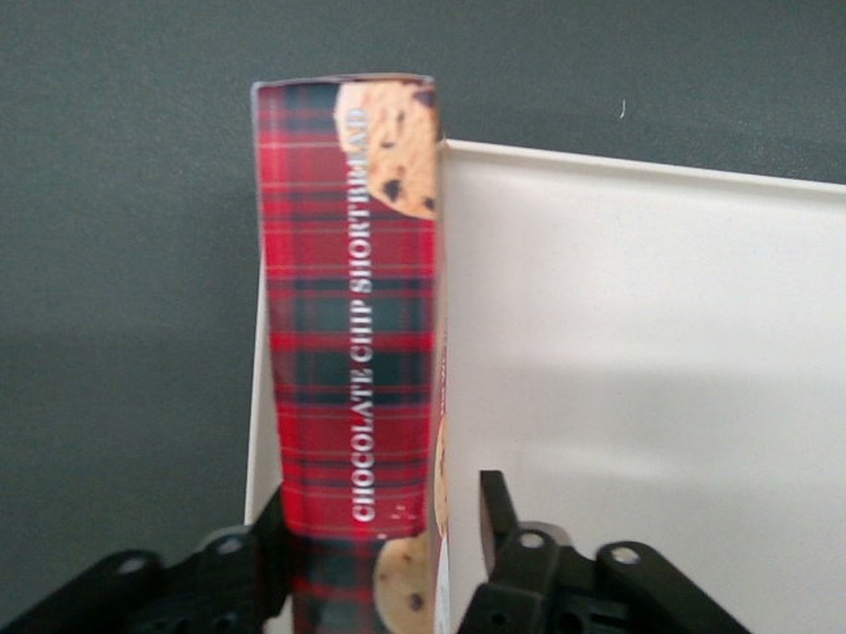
Question: In this image, how far are the gripper's fingertips from the red cookie box @ (349, 318)? No need to be exact.
Answer: 0.08 meters

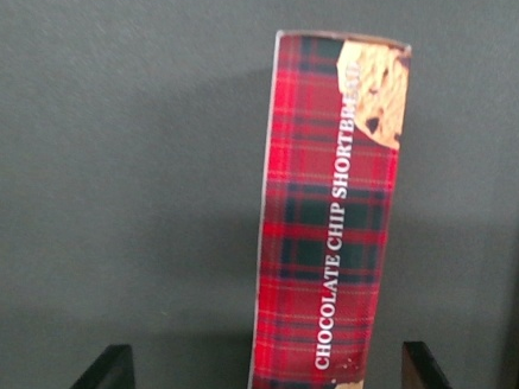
Question: In this image, how far are the gripper's fingertips from the box @ (330, 262)? No need to be exact.
Answer: 0.04 meters

